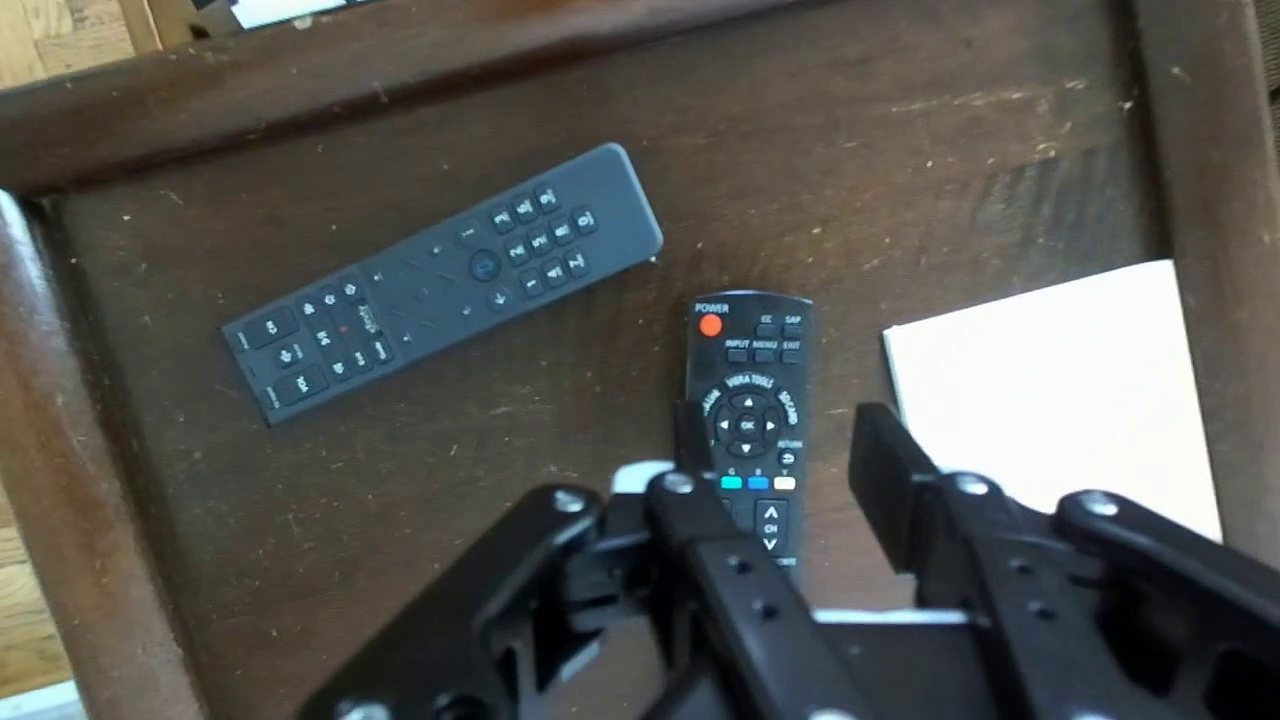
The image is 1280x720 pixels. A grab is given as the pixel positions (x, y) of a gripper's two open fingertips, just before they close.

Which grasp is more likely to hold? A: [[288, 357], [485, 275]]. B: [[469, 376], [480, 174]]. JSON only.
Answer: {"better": "B", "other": "too_narrow"}

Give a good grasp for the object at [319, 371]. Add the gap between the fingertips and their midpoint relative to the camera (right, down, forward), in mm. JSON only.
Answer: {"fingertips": [[413, 212], [484, 362]], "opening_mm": 66, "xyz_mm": [-79, -30, 294]}

